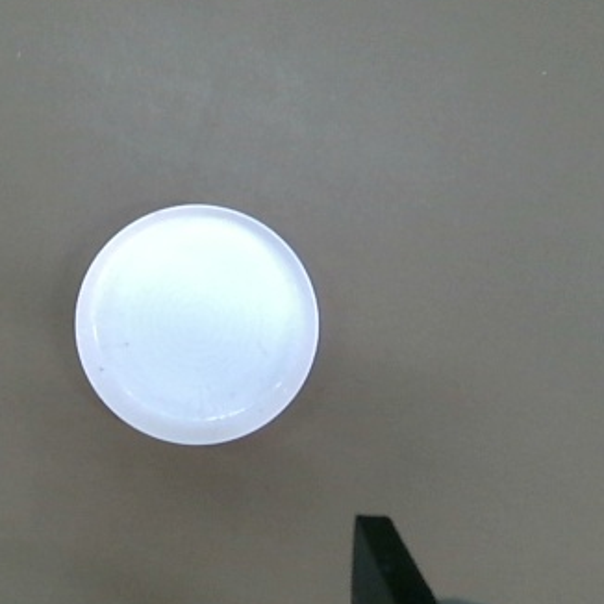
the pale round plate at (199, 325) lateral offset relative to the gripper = 0.016 m right
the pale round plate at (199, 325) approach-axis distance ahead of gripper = 0.397 m
